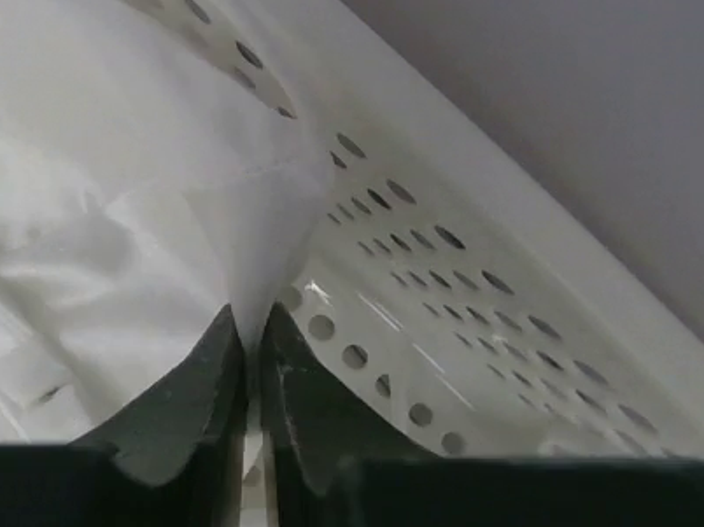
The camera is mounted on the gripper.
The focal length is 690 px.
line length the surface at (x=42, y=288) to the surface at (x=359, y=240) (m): 0.08
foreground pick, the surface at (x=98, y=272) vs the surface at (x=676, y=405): surface at (x=676, y=405)
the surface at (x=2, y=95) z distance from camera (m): 0.15
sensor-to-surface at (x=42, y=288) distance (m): 0.16
